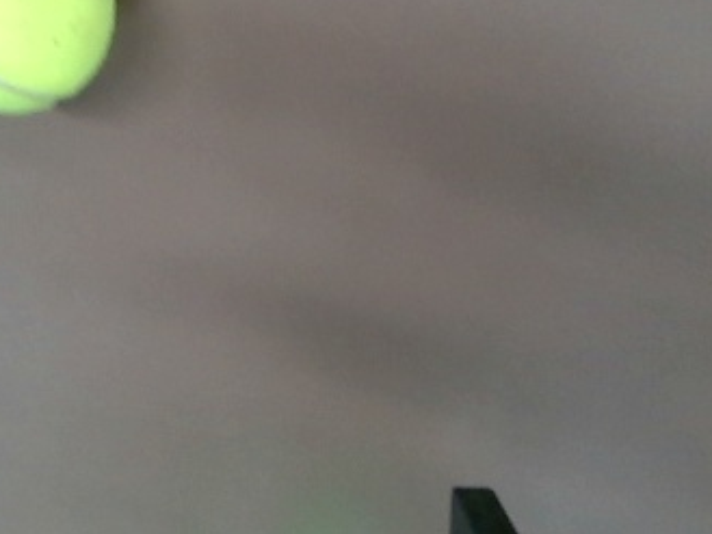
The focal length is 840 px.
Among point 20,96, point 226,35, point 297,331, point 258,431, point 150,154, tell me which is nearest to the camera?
point 20,96

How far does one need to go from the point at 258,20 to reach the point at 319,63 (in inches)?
1.01

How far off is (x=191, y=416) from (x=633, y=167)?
21.4cm

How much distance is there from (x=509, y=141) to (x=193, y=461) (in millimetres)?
210

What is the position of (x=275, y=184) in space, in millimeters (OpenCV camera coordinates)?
(-30, -31, 313)

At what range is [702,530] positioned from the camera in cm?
41.1

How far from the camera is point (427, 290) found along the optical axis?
34.0 centimetres

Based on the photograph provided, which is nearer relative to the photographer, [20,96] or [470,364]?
[20,96]

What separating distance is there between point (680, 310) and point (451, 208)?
102 mm

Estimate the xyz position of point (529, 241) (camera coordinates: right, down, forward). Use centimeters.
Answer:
(6.5, -1.0, 32.6)

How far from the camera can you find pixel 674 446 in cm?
38.3

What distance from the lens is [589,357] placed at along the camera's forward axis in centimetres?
35.7

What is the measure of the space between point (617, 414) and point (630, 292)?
6.3cm

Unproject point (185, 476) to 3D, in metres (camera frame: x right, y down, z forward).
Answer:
(-0.082, 0.100, 0.401)

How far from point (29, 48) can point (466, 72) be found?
14.5 centimetres

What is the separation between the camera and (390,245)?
1.075ft

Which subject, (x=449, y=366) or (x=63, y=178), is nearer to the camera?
(x=63, y=178)

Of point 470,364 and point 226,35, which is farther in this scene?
point 470,364

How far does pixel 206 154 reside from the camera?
1.005 ft

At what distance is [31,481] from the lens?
403mm

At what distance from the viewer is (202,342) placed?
35.6 cm

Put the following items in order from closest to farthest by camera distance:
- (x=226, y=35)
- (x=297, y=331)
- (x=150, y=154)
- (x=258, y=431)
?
(x=226, y=35)
(x=150, y=154)
(x=297, y=331)
(x=258, y=431)

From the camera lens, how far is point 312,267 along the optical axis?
33.4cm
